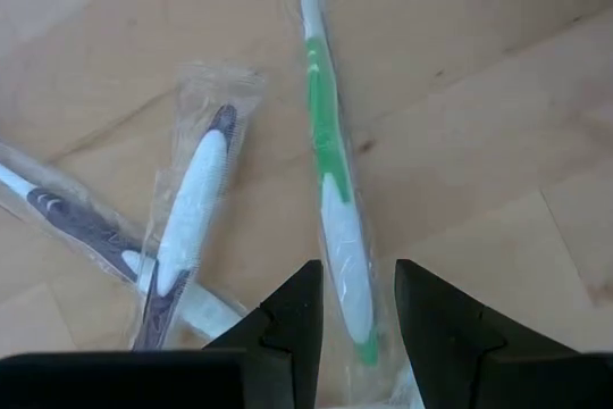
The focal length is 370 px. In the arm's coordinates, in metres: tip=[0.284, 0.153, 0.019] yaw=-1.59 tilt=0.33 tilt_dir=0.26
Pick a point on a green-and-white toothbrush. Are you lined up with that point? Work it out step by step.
Green-and-white toothbrush: pixel (336, 216)
Going straight down, the gripper lands at: (356, 260)
Error right in the image ≈ -0.007 m
Error up in the image ≈ 0.015 m
Image right, in the arm's axes = (cos(yaw), sin(yaw)) = (cos(-1.59), sin(-1.59)) = (-0.019, -1.000)
Image up, in the arm's axes = (-sin(yaw), cos(yaw)) = (1.000, -0.019)
Move = error right · image right + error up · image up = -0.007 · (-0.019, -1.000) + 0.015 · (1.000, -0.019) = (0.015, 0.007) m
New position = tip + move = (0.284, 0.153) + (0.015, 0.007) = (0.299, 0.160) m
Distance to move = √(0.015² + 0.007²) = 0.017 m
Lined up (within 0.02 m)? 0.017 < 0.02, so yes
